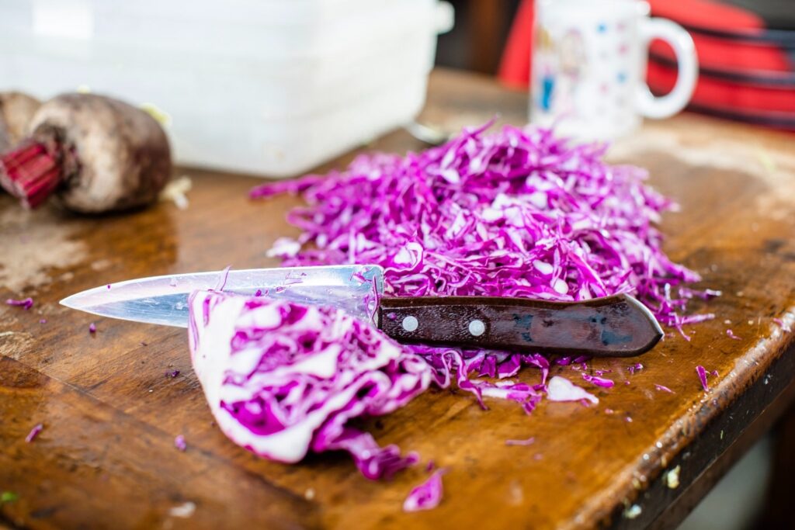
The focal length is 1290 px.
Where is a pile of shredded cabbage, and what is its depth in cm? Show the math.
Location: (492, 235)
Edge pixels: (251, 194), (715, 292)
Apparent span = sqrt((715 - 251)^2 + (292 - 194)^2) = 474 px
Physical span ≈ 24.5 cm
Depth = focal length * physical span / apparent span = 1290 * 24.5 / 474 = 66.7 cm
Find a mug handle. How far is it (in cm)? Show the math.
Location: (683, 70)
Edge pixels: (667, 117), (671, 22)
Apparent span = sqrt((671 - 667)^2 + (117 - 22)^2) = 95 px
Physical span ≈ 6.7 cm
Depth = focal length * physical span / apparent span = 1290 * 6.7 / 95 = 91.0 cm
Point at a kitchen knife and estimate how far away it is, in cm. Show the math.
Location: (399, 312)
Edge pixels: (65, 298), (661, 331)
Apparent span = sqrt((661 - 65)^2 + (331 - 298)^2) = 597 px
Physical span ≈ 26.4 cm
Depth = focal length * physical span / apparent span = 1290 * 26.4 / 597 = 57.0 cm
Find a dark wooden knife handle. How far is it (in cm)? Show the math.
Location: (522, 323)
Edge pixels: (378, 319), (660, 330)
Apparent span = sqrt((660 - 378)^2 + (330 - 319)^2) = 282 px
Physical span ≈ 12.4 cm
Depth = focal length * physical span / apparent span = 1290 * 12.4 / 282 = 56.7 cm
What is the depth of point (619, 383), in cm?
57.1
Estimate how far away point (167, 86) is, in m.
0.811
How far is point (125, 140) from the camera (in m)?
0.723
